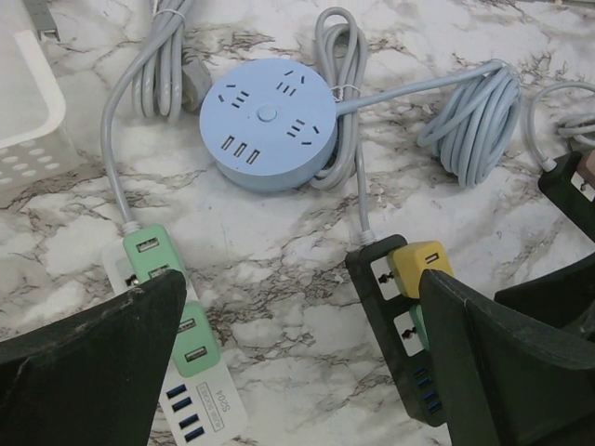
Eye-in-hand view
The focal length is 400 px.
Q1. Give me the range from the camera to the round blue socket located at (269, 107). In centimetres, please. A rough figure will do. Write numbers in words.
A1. Thirty-two centimetres

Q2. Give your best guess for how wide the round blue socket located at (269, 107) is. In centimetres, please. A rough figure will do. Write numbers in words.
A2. Eleven centimetres

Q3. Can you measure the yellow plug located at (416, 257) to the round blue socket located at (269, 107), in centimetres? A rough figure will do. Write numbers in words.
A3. Sixteen centimetres

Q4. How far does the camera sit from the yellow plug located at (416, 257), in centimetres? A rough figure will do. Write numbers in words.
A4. Thirty centimetres

